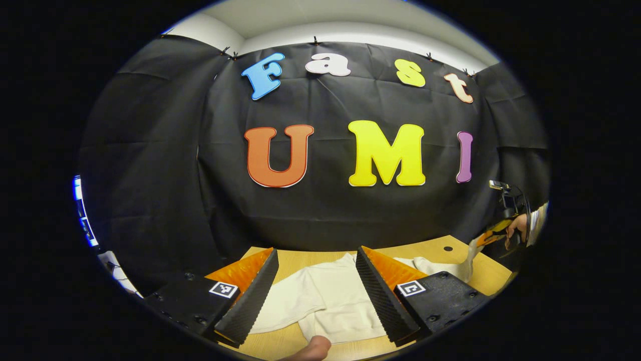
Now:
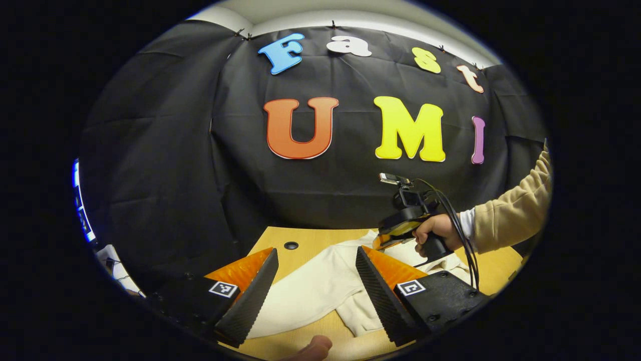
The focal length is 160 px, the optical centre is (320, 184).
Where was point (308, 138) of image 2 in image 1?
[285, 167]
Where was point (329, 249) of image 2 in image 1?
[302, 270]
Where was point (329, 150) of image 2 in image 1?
[304, 179]
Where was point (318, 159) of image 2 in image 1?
[294, 187]
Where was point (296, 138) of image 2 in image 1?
[274, 167]
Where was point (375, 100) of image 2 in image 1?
[350, 126]
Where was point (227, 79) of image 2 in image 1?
[212, 104]
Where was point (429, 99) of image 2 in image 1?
[410, 118]
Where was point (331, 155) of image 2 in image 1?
[306, 183]
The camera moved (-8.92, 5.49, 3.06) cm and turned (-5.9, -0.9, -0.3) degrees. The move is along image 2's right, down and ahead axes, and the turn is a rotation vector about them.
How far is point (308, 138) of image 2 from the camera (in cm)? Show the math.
Same point in image 1: (285, 167)
Lens distortion: too large to triangulate
Depth ≈ 60.4 cm
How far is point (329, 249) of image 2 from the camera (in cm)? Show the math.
Same point in image 1: (302, 270)
Lens distortion: too large to triangulate
Depth ≈ 51.1 cm
